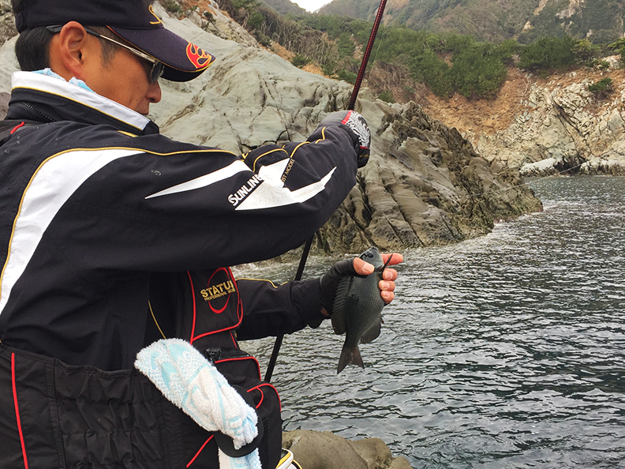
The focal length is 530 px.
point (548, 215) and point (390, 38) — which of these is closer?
point (548, 215)

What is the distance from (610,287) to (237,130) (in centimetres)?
1257

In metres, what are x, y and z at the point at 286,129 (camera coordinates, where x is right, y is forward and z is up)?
(-0.95, 19.45, 3.86)

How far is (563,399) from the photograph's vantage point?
689 cm

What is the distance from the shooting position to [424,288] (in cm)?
1198

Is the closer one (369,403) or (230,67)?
(369,403)

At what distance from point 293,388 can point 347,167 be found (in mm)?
5959

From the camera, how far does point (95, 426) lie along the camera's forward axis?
5.10 feet

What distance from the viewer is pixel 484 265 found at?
46.1 feet

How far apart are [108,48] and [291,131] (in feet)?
58.9

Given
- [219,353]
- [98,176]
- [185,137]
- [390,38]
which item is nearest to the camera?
[98,176]

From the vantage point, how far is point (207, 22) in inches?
1331

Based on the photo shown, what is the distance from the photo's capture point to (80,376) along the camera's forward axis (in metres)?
1.52

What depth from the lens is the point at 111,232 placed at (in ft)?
4.96

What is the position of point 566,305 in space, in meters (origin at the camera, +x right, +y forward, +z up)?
(4.86, 10.46, -1.37)

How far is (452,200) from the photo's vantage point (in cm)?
1968

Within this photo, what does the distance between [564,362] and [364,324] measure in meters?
5.89

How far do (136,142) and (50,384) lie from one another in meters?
0.75

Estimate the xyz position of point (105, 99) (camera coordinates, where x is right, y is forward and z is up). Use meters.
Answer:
(-0.68, 1.71, 0.44)

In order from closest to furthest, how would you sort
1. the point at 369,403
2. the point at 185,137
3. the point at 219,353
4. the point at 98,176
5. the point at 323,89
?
1. the point at 98,176
2. the point at 219,353
3. the point at 369,403
4. the point at 185,137
5. the point at 323,89

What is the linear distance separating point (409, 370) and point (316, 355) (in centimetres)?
156

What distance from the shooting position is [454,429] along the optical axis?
629 cm

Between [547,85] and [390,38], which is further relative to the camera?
[390,38]
